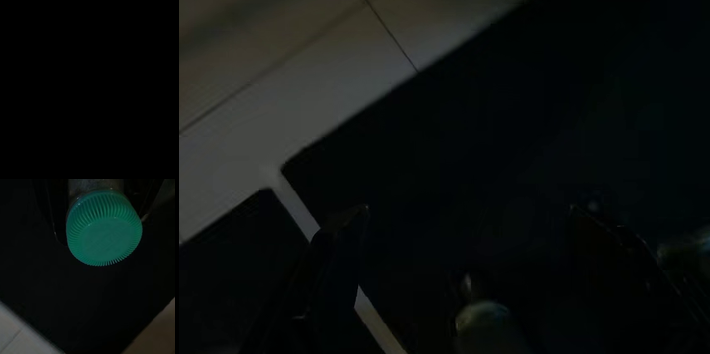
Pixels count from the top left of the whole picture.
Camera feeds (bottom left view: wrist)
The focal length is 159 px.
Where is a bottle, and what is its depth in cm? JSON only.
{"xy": [104, 227], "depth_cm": 6.5}
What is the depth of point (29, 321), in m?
0.529
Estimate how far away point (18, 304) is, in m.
0.510
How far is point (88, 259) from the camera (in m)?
0.079
